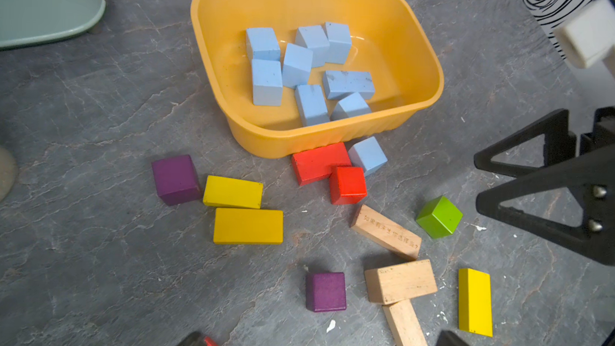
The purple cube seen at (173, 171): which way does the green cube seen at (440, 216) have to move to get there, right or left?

Left.

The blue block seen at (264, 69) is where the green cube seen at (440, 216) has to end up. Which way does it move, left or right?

Left.

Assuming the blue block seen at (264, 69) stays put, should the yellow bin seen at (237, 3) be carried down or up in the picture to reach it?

Down.

